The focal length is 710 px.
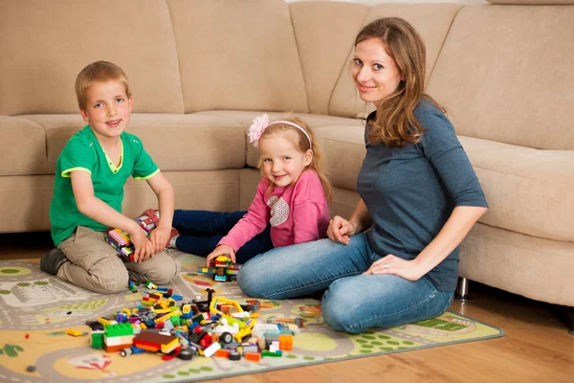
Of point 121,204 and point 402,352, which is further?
point 121,204

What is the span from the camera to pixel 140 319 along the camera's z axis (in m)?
1.79

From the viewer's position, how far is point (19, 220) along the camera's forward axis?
2547mm

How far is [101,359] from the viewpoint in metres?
1.59

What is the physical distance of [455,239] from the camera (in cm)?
183

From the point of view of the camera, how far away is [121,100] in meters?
2.31

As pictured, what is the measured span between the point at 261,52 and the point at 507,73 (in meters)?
1.33

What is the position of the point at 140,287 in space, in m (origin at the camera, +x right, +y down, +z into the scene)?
(-0.46, 0.30, 2.22)

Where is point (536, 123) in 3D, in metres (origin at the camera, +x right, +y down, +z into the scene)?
(0.88, -0.24, 2.53)

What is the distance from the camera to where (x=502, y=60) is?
271 cm

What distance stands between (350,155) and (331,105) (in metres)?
1.11

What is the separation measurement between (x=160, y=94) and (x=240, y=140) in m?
0.55

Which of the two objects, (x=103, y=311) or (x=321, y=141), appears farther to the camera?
(x=321, y=141)

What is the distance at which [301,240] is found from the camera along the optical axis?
222cm

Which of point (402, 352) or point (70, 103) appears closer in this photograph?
point (402, 352)

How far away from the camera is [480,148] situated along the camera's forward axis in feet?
7.30

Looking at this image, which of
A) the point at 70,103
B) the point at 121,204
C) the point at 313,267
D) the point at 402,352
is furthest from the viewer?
the point at 70,103

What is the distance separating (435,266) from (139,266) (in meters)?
0.93

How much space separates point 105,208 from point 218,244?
374mm

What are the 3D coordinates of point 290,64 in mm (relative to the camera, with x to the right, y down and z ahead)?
(17, -646, 3635)

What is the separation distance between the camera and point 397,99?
1928 millimetres

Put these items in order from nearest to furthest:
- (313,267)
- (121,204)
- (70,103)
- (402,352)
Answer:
(402,352), (313,267), (121,204), (70,103)

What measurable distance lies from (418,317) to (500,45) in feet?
4.28
